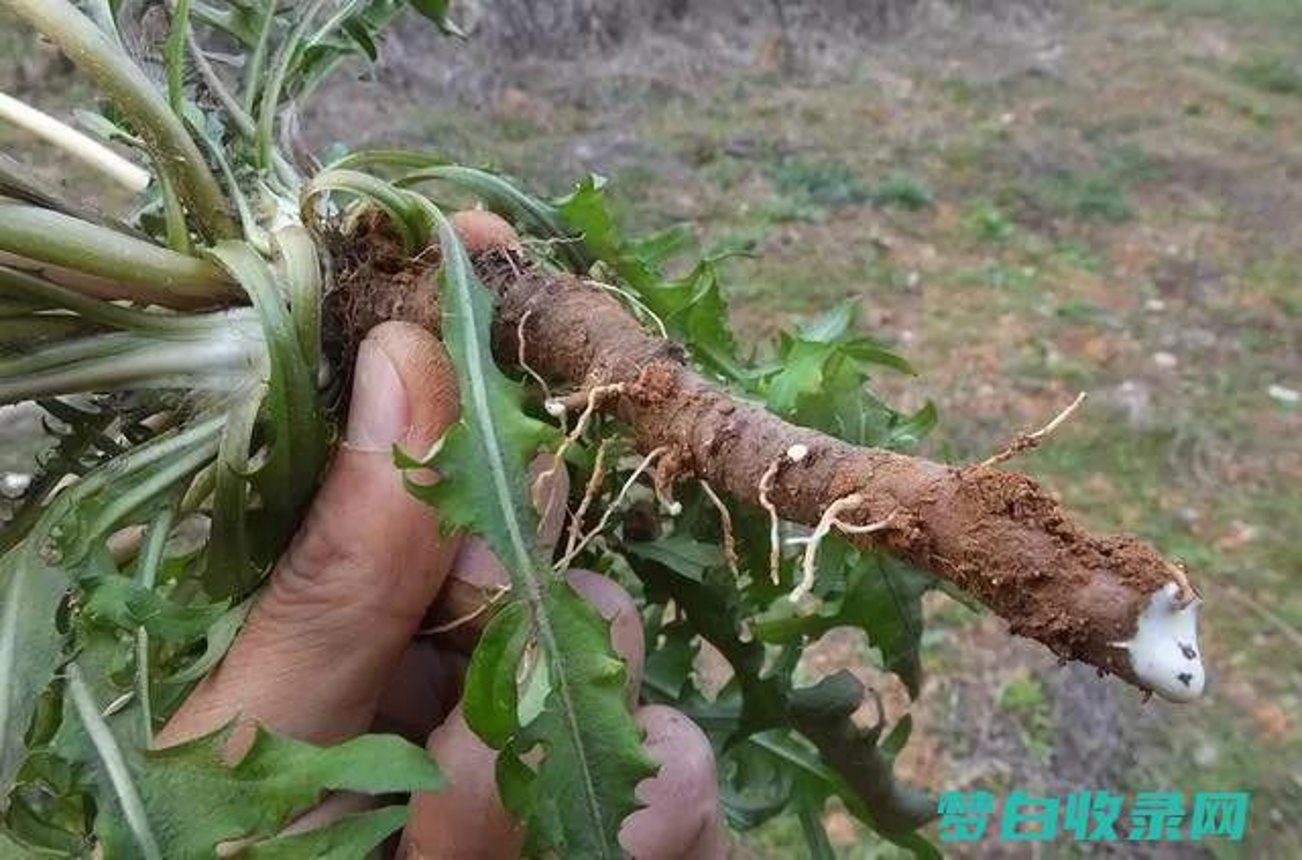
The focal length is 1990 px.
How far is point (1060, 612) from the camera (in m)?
0.312
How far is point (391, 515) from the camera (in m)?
0.371
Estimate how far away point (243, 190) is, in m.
0.417
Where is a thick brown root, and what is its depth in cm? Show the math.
Position in the image: (824, 468)
Opposite edges: (354, 242), (1197, 657)
Size in pixels = sqrt((1197 - 354)**2 + (657 - 242)**2) = 940 px
True size ~ 16.0 cm
Depth = focal length * true size / size in pixels = 1990 * 16.0 / 940 = 33.9 cm
